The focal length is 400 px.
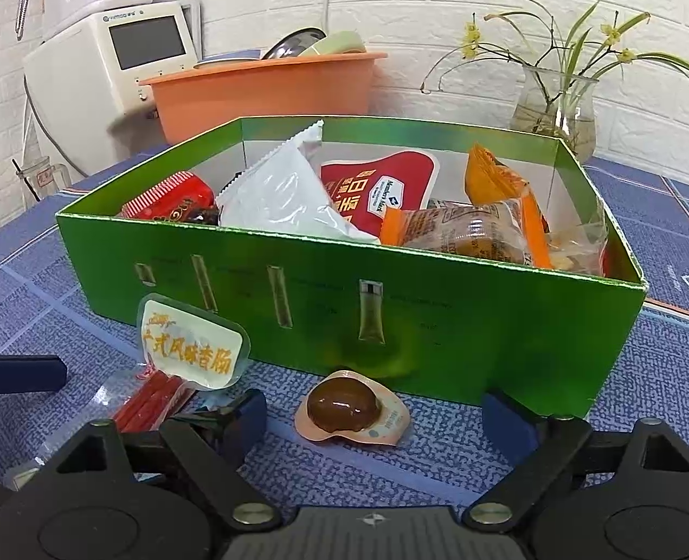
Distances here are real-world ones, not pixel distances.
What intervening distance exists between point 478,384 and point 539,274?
5.5cm

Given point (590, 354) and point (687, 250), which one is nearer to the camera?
point (590, 354)

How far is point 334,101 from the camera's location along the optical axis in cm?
46.4

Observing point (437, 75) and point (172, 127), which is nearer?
point (172, 127)

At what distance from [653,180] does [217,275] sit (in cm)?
56.9

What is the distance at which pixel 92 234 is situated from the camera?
0.579 ft

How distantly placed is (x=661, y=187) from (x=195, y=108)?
62.2 cm

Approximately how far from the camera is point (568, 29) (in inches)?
16.73

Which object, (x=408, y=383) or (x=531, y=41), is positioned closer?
(x=408, y=383)

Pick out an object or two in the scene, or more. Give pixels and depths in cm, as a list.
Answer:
- brown egg snack (344, 406): 14.5 cm
- box (509, 346): 13.1 cm

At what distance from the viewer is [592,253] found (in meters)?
0.13

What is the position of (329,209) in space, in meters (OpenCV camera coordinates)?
(-0.006, -0.029, 0.167)

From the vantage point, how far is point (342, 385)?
151 millimetres

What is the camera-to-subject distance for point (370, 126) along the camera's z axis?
0.31 metres

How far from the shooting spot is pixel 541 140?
0.27 meters

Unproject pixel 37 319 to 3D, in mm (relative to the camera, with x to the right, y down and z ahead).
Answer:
(-214, 24, 220)

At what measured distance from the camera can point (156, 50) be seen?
0.62 meters

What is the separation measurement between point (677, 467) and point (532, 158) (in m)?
0.27
